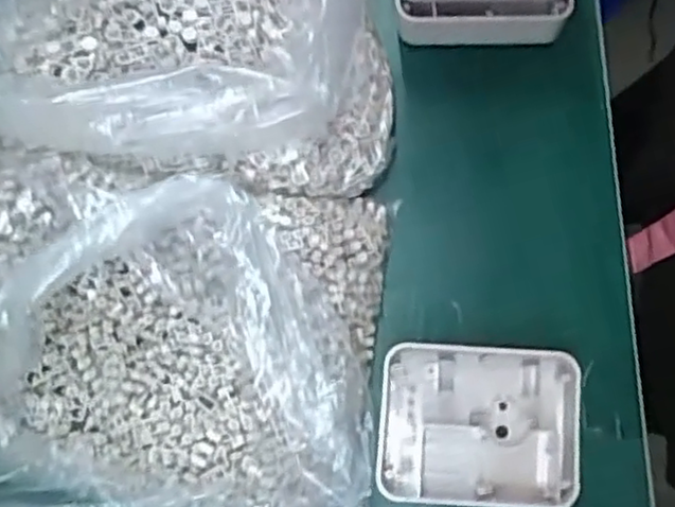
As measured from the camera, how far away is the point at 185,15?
55.6cm

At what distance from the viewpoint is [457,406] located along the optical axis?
494 mm

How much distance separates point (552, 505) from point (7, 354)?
32.7cm

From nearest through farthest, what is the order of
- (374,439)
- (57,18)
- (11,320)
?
(11,320)
(374,439)
(57,18)

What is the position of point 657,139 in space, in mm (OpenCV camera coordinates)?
(282, -100, 615)

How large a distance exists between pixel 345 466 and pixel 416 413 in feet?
0.247

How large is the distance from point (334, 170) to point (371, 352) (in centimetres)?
12.8

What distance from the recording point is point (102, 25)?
0.547 meters

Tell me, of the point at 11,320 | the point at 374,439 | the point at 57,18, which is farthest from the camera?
the point at 57,18

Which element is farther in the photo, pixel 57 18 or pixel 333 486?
pixel 57 18

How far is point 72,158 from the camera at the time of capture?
0.489 m

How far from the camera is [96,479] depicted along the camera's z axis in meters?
0.470

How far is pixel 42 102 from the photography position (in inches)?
17.98

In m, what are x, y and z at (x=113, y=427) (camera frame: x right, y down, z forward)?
(-0.144, 0.114, 0.495)

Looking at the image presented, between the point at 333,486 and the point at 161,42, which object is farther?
the point at 161,42

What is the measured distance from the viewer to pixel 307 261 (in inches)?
18.77

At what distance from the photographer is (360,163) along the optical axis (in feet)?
1.674

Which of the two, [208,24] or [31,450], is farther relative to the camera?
[208,24]

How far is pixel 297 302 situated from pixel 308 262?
2.8 cm

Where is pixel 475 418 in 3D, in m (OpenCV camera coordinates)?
(0.094, 0.112, 0.489)

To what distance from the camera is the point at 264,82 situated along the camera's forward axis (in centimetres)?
47.9

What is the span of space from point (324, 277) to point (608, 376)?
20.6 centimetres

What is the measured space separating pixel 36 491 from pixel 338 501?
179 millimetres
